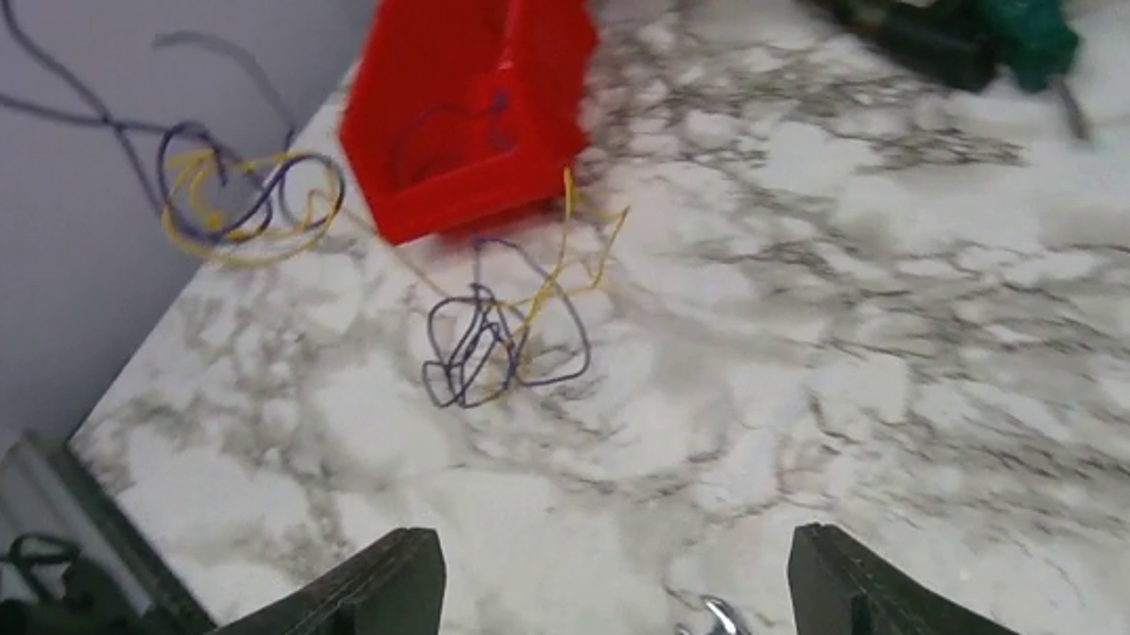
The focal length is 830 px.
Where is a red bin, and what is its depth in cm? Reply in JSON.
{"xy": [472, 84], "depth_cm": 55.5}
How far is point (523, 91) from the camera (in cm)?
41.5
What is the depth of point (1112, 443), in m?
0.280
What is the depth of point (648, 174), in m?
0.446
